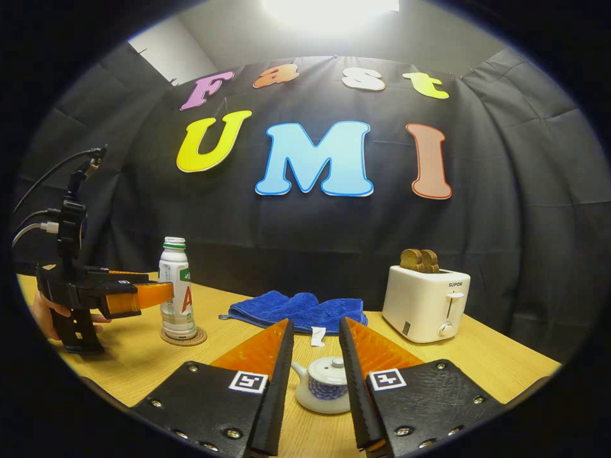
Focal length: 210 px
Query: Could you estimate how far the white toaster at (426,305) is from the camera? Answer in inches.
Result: 12 inches
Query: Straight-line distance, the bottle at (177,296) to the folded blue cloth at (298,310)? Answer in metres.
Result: 0.27 metres
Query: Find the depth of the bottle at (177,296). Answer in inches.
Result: 11 inches
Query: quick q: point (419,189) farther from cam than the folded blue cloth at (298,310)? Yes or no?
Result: yes
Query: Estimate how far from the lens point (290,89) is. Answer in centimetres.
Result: 69 centimetres
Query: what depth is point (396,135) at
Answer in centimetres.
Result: 58 centimetres
